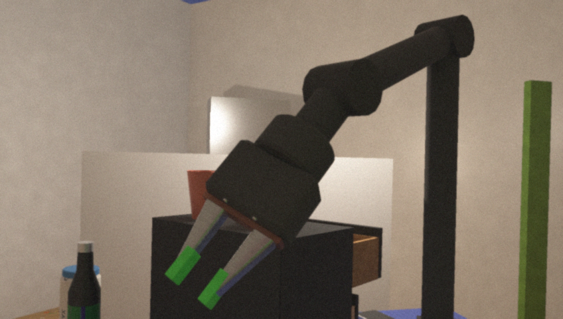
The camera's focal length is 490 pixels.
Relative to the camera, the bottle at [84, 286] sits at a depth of 0.931 metres.
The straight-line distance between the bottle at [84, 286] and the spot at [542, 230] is 1.965 metres.
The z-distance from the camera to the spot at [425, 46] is 0.614 metres.
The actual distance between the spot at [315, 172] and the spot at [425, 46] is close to 0.261 metres.
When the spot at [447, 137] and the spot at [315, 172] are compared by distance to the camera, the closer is the spot at [315, 172].
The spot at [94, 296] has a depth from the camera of 0.938 metres.
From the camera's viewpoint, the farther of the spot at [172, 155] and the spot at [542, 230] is the spot at [542, 230].
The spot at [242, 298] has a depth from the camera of 0.846 metres.
